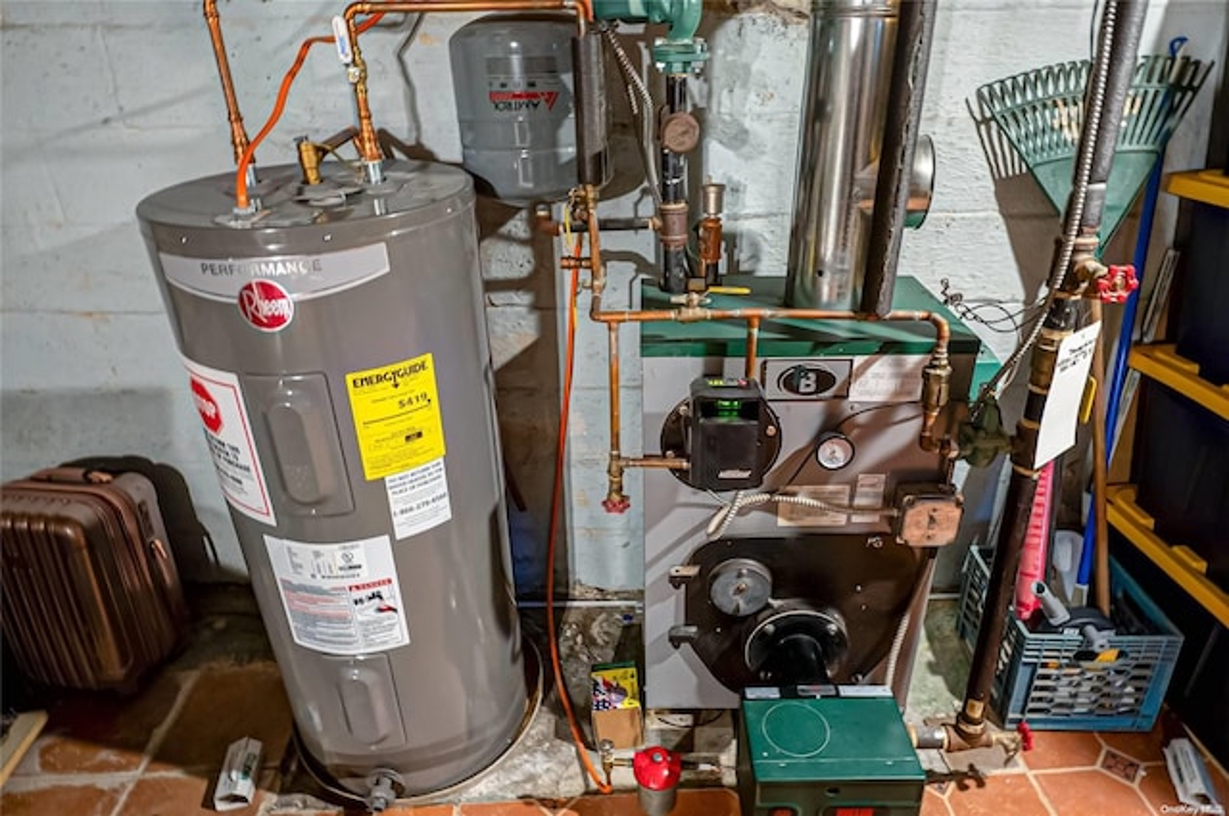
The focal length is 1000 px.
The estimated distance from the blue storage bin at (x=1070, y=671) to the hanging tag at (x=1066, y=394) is 0.6 m.
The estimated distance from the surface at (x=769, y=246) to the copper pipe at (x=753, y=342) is 0.5 m.
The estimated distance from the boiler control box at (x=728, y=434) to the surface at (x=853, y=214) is 0.4 m.
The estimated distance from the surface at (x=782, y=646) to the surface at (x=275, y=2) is 1.4 m.
